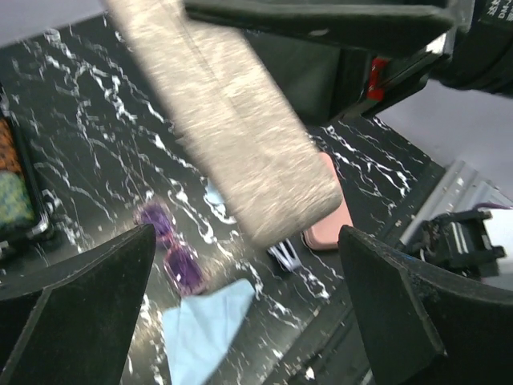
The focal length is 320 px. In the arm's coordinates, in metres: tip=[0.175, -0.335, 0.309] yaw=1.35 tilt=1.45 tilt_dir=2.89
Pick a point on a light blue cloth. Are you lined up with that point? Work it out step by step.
Light blue cloth: pixel (200, 328)
Where the gripper would land, going straight down: (246, 233)
Offset right in the image: about -0.003 m
Offset up in the image: about 0.004 m
Image right, in the arm's axes = (cos(yaw), sin(yaw)) = (cos(1.35), sin(1.35)) = (0.219, 0.976)
Image up, in the arm's axes = (-sin(yaw), cos(yaw)) = (-0.976, 0.219)
Move = offset right * image right + offset up * image up = -0.003 * (0.219, 0.976) + 0.004 * (-0.976, 0.219) = (-0.005, -0.002) m
Goal = tip + move = (0.175, -0.335) + (-0.005, -0.002) = (0.170, -0.337) m
Distance to move = sqrt((-0.005)^2 + (-0.002)^2) = 0.005 m
Lined up (within 0.02 m)? 0.005 < 0.02, so yes
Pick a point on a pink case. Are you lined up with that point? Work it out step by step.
Pink case: pixel (321, 237)
Where the gripper would land, going straight down: (246, 233)
Offset right in the image: about 0.159 m
Offset up in the image: about 0.129 m
Image right, in the arm's axes = (cos(yaw), sin(yaw)) = (cos(1.35), sin(1.35)) = (0.219, 0.976)
Image up, in the arm's axes = (-sin(yaw), cos(yaw)) = (-0.976, 0.219)
Move = offset right * image right + offset up * image up = 0.159 * (0.219, 0.976) + 0.129 * (-0.976, 0.219) = (-0.091, 0.183) m
Goal = tip + move = (0.175, -0.335) + (-0.091, 0.183) = (0.084, -0.152) m
Distance to move = sqrt((-0.091)^2 + 0.183^2) = 0.204 m
Lined up (within 0.02 m)? 0.204 >= 0.02, so no
